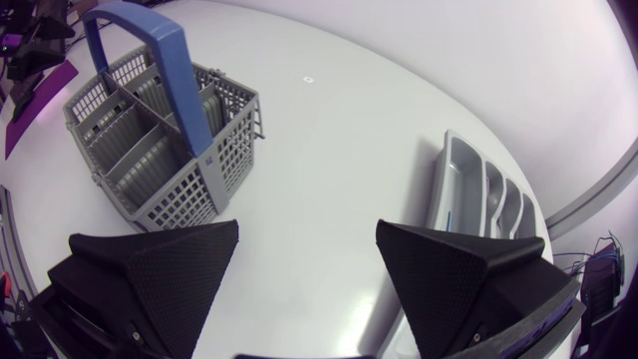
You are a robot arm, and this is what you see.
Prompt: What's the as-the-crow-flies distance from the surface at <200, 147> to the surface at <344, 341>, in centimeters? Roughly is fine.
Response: 24 centimeters

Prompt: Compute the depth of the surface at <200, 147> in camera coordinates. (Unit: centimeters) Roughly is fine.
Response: 14 centimeters

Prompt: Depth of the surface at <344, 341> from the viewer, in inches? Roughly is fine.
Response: 8 inches

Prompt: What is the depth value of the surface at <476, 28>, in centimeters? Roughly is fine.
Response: 37 centimeters

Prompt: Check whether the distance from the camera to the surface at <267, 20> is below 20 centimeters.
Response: No

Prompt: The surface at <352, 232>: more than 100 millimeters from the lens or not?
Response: Yes

